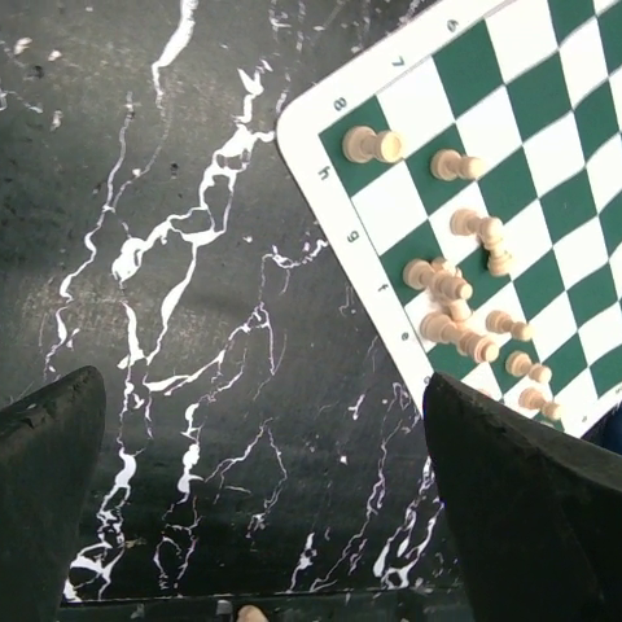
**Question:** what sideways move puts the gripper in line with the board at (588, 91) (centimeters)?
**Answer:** right by 19 cm

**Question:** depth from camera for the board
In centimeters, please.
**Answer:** 33 cm

